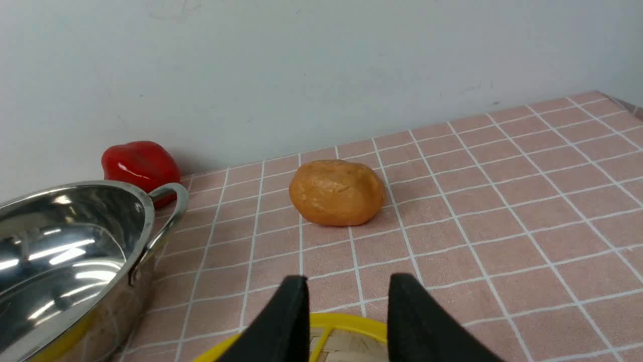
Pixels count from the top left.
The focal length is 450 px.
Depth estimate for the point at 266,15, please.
53.0 cm

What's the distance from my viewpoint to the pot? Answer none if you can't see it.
48.6 cm

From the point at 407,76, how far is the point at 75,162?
45.2 cm

